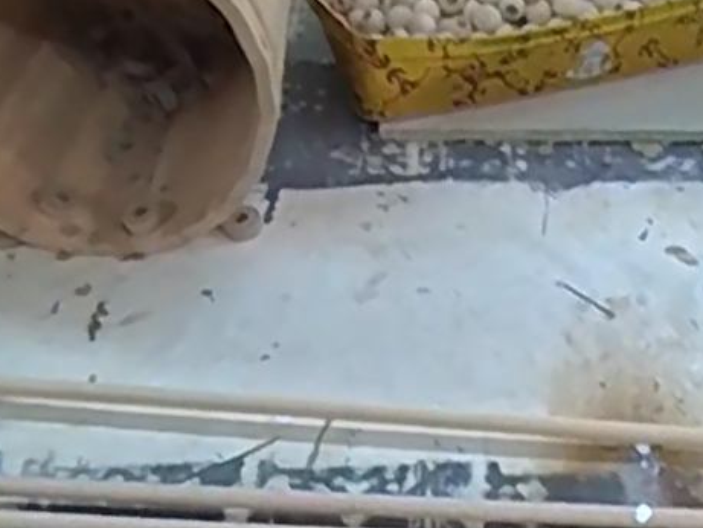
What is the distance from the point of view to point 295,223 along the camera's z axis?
0.660 metres

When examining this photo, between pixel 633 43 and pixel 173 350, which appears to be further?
pixel 633 43

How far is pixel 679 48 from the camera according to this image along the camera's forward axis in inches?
27.80

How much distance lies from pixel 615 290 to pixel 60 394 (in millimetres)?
322

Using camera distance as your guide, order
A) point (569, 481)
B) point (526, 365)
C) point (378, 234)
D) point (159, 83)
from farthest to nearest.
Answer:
point (159, 83) → point (378, 234) → point (526, 365) → point (569, 481)

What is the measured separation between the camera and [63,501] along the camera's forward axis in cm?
52.5

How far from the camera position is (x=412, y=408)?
0.551 meters

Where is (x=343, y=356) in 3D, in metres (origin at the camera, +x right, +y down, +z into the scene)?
(-0.004, 0.053, 0.580)

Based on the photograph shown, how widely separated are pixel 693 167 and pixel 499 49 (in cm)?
15.4

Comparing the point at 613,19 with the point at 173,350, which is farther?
the point at 613,19

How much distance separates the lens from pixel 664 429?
52.2 cm

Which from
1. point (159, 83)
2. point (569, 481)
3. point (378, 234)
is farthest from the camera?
point (159, 83)

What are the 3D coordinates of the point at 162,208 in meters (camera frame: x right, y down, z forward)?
(-0.119, -0.036, 0.654)

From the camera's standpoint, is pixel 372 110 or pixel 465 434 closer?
pixel 465 434

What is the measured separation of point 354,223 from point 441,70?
123 millimetres

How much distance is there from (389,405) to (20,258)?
262 mm

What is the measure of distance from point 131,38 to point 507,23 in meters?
0.272

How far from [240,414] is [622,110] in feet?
1.141

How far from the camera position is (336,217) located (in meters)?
0.659

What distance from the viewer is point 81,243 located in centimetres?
65.4

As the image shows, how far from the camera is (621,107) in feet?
2.310

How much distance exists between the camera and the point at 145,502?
0.521 meters

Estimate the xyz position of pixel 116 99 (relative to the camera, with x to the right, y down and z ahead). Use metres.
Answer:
(-0.166, -0.117, 0.735)
